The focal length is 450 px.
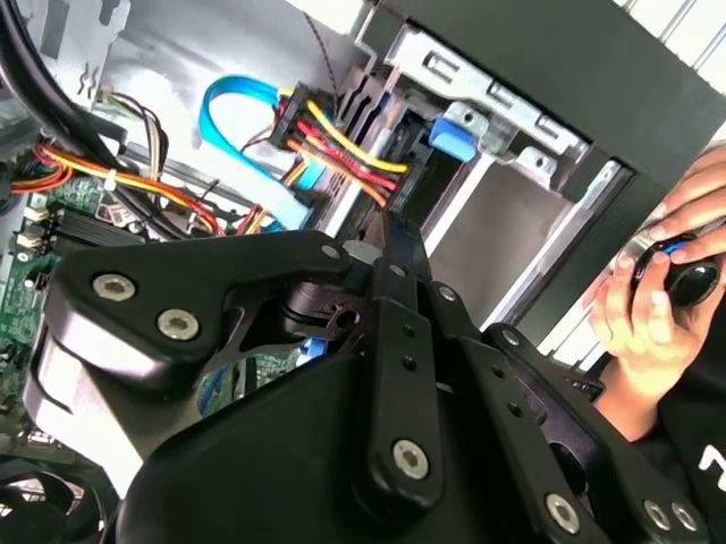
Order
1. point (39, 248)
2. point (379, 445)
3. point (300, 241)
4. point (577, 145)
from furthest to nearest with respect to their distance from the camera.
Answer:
1. point (39, 248)
2. point (577, 145)
3. point (300, 241)
4. point (379, 445)

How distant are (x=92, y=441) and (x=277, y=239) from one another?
2.16 inches

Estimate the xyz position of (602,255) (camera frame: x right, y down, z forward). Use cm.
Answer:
(9.8, -0.6, 18.1)

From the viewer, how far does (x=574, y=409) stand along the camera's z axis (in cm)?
10.1

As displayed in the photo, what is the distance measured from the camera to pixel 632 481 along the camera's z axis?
84 mm

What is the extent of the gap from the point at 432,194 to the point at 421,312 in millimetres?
70

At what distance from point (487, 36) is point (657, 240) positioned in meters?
0.339

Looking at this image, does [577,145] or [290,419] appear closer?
[290,419]

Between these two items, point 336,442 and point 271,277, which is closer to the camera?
point 336,442

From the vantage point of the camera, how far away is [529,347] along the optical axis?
4.74 inches

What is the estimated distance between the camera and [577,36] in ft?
0.454

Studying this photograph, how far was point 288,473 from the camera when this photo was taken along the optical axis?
0.062 metres

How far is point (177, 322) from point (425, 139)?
124 millimetres

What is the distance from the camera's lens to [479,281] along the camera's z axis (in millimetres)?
250

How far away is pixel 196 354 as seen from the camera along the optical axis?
6.8 centimetres

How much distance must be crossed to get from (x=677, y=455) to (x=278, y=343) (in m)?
0.522

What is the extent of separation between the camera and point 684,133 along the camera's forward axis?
160mm

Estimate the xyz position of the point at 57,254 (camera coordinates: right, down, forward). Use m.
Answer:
(-0.207, -0.010, 0.301)

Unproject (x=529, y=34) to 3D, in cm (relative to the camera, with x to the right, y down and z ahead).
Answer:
(5.1, -7.2, 13.6)

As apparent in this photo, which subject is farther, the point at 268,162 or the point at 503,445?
the point at 268,162

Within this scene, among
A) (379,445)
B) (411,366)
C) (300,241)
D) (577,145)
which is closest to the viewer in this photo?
(379,445)

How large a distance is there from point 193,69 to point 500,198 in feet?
0.672

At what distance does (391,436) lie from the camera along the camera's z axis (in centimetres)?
6.6
